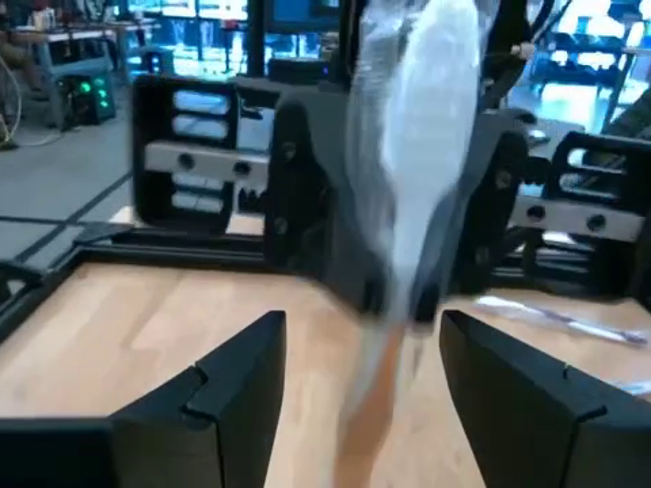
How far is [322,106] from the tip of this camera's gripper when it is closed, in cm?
6.5

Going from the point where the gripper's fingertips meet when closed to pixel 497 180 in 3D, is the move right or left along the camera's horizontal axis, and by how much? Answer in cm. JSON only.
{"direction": "right", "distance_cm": 4.3}

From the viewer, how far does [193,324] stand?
46.7 centimetres

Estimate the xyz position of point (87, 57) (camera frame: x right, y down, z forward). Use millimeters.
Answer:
(-2352, -1841, 4297)

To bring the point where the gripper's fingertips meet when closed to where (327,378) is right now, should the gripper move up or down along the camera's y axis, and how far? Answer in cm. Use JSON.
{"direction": "down", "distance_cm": 10.6}

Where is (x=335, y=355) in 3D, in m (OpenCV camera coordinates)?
(0.010, 0.112, 0.437)

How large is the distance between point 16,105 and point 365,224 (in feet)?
15.516

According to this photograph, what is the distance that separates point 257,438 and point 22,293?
1.655ft

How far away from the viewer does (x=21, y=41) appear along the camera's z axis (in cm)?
362.4

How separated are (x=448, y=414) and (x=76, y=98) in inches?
184.13

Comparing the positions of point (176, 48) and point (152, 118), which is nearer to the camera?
point (152, 118)

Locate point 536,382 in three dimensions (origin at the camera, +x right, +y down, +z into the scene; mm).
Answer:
(33, 22, 68)

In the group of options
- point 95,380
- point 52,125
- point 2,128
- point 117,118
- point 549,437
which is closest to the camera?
point 549,437

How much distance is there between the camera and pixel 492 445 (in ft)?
0.266

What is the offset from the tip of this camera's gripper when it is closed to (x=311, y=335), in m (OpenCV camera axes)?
(-0.024, 0.076, 0.353)

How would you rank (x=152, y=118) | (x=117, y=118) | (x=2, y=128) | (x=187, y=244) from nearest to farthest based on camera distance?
(x=152, y=118) → (x=187, y=244) → (x=2, y=128) → (x=117, y=118)

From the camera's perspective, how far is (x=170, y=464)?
45 millimetres

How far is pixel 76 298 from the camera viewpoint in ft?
1.613

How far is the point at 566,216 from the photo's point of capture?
149mm

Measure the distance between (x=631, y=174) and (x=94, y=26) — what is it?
5.248 metres

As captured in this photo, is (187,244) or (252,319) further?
(187,244)

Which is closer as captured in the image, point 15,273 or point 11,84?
point 15,273

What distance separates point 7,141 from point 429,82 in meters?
4.508

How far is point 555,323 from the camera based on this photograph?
505mm

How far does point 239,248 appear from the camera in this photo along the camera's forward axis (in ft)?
1.922

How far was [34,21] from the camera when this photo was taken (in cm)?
382.7

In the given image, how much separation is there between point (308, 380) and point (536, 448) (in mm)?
356
